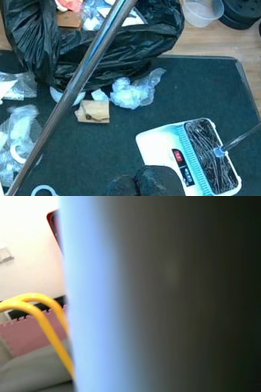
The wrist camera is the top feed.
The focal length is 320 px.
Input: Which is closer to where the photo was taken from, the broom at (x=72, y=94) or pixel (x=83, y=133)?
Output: The broom at (x=72, y=94)
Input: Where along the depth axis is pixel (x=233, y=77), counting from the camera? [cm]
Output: Approximately 111.4 centimeters
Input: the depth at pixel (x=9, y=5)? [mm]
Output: Approximately 709 millimeters
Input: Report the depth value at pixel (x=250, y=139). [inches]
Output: Approximately 40.1 inches
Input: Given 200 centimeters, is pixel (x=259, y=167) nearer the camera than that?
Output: Yes
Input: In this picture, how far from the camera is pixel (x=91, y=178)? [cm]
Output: Approximately 79.4 centimeters
